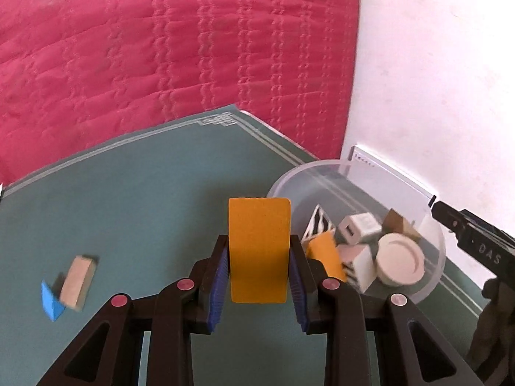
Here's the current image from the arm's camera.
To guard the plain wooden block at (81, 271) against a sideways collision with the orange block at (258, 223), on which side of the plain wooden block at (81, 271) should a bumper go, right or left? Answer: Right
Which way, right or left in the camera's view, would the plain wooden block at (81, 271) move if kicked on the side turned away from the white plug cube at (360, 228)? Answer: Right
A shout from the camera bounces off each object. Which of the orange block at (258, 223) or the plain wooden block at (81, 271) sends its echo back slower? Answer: The plain wooden block
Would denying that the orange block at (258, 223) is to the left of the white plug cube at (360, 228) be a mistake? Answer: Yes
